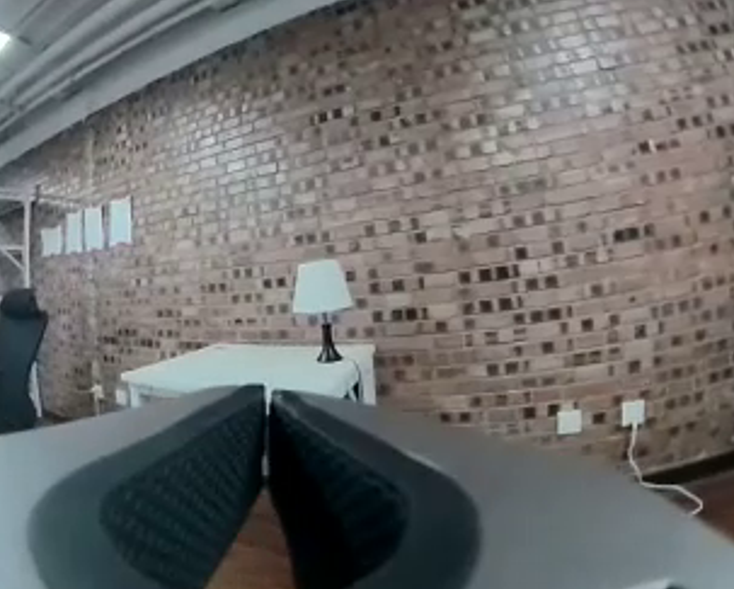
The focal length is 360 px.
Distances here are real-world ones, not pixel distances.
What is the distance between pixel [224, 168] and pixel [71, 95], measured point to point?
1.67 meters
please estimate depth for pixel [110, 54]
1.46 meters
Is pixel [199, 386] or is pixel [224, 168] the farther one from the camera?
pixel [224, 168]
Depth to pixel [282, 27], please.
1.45 meters
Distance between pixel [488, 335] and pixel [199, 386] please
1.03 meters
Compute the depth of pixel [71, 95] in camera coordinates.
1.84 meters
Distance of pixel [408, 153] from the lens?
1.41 meters
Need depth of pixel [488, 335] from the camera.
1.43 meters
